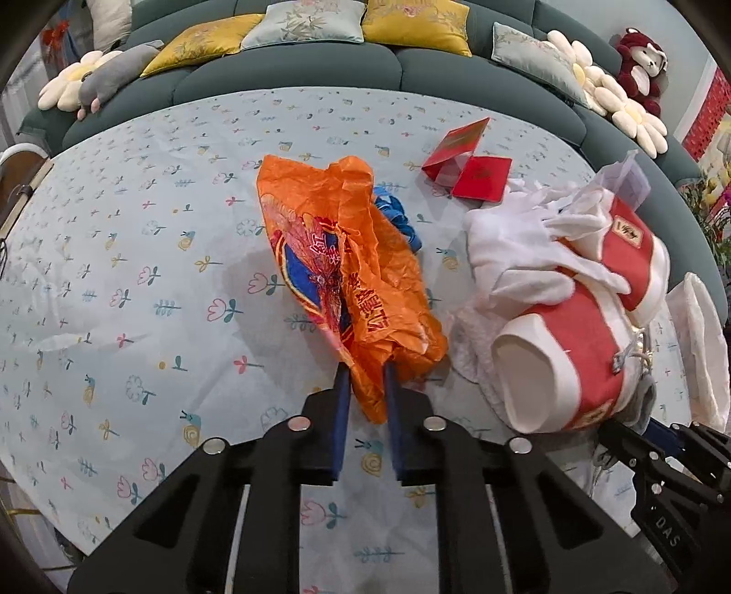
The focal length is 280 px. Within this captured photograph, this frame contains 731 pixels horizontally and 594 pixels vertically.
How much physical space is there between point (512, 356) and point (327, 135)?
0.264m

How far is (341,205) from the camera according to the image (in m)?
0.148

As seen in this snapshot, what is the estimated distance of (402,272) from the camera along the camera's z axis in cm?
14.8

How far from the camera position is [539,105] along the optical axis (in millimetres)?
626

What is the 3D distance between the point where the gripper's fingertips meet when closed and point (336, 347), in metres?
0.021

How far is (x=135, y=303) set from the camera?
0.488 ft

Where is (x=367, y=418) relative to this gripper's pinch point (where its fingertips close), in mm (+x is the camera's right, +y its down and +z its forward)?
(0, 27, 3)

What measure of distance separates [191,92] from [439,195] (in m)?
0.853

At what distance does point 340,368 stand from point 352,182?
0.098m

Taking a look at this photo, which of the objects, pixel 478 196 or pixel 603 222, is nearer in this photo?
pixel 603 222

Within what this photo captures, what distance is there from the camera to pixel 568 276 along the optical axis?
0.122 meters

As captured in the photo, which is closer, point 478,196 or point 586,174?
point 478,196

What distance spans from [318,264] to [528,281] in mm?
103

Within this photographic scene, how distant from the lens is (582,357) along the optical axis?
0.098 meters

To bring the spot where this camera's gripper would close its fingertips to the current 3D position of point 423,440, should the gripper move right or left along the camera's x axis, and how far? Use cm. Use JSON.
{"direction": "right", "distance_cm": 1.7}

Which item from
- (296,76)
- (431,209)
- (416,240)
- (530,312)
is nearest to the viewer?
(530,312)

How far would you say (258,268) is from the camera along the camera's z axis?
0.171 metres

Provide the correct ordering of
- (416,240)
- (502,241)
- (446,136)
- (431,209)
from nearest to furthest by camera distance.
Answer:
(502,241), (416,240), (431,209), (446,136)

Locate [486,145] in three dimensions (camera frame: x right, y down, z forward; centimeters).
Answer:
(14.4, -18.2, 28.2)

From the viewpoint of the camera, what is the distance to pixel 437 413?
5.40 inches

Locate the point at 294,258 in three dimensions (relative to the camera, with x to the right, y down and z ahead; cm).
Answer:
(-3.4, -1.9, 13.2)

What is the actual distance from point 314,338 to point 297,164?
0.330 ft

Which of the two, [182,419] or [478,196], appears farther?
[478,196]

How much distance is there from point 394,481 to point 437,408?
0.045 metres

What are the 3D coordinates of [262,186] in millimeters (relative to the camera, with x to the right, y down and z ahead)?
(-57, -61, 140)

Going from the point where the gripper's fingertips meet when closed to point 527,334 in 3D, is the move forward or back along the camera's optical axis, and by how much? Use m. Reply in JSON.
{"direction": "back", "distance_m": 0.029}

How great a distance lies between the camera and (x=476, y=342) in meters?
0.140
